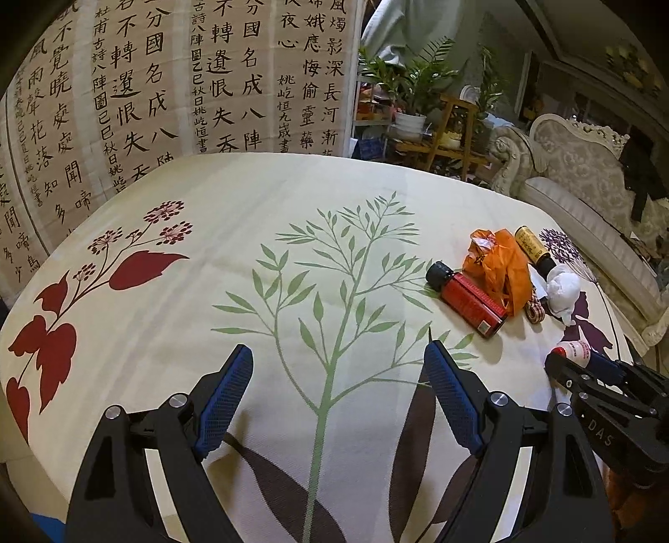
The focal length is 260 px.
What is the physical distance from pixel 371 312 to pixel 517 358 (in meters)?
0.118

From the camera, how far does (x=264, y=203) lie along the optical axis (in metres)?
0.269

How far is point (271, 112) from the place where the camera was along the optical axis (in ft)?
2.338

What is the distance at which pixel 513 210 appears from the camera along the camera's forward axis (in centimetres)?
33.2

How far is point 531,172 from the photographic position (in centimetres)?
116.0

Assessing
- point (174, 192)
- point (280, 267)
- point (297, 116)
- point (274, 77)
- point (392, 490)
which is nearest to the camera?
point (392, 490)

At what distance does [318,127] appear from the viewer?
856mm

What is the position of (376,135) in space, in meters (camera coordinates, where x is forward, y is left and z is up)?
(1.258, -0.213, 0.813)

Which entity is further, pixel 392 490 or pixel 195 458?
pixel 392 490

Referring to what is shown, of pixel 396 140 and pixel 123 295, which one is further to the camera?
pixel 396 140

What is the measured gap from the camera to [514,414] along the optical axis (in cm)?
6.0

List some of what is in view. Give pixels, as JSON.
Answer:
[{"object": "red cap", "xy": [560, 351]}]

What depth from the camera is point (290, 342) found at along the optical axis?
0.151m

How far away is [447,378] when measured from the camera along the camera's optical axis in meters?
0.089

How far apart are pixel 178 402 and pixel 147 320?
0.383 ft

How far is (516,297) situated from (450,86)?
1.691 meters

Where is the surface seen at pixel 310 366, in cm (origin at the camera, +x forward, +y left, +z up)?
(14.1, 1.6, -4.9)

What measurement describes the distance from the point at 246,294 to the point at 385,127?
1.433 m
